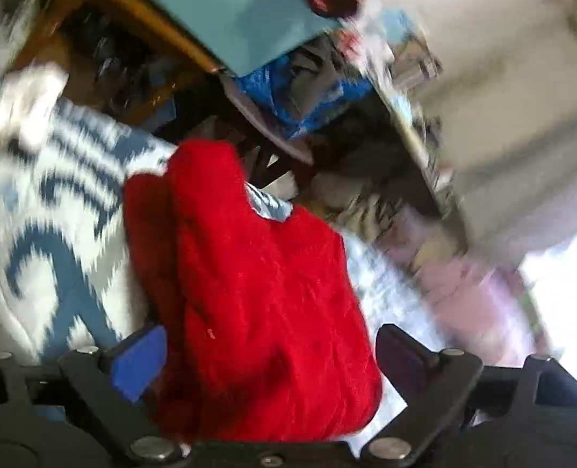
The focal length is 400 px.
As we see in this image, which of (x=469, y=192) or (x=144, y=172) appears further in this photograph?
(x=469, y=192)

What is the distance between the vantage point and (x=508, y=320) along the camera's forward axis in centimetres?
126.1

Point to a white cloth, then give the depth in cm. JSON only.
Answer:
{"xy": [23, 102], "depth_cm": 21.8}

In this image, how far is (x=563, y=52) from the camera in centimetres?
171.6

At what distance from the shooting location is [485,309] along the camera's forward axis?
49.39 inches

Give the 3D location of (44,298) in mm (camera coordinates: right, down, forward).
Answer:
(-131, 35, 186)

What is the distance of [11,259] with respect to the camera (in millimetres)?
187

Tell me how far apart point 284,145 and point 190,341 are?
0.95 meters

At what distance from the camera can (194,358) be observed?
0.626 ft

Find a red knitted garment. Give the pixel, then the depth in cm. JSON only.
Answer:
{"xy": [254, 290], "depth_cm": 21.7}

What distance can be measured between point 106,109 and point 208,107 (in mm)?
258

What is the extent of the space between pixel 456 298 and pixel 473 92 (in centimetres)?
126.8

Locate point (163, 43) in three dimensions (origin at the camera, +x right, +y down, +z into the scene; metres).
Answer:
(-0.258, -0.400, 0.741)

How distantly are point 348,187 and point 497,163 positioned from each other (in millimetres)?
749

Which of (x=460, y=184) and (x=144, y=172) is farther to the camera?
(x=460, y=184)

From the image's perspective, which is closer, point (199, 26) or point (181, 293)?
point (181, 293)

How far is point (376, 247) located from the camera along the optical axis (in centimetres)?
163.8

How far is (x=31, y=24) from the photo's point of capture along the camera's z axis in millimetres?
711

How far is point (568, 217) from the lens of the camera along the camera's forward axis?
1550mm
